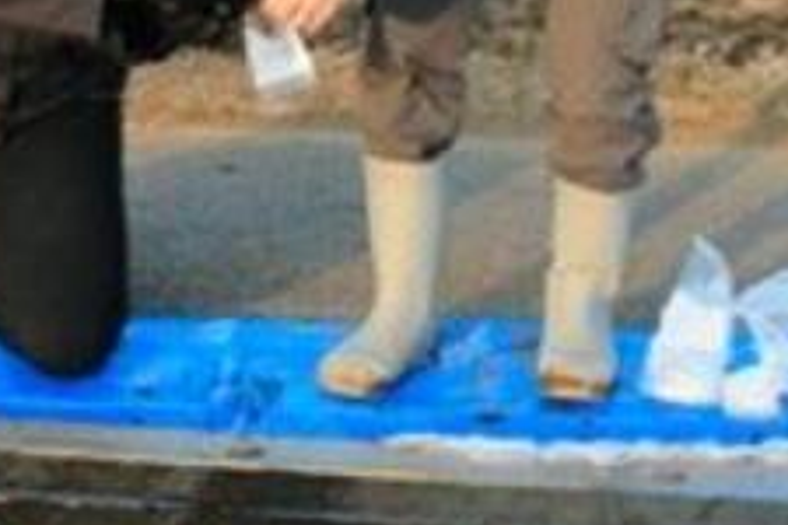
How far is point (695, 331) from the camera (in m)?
4.480
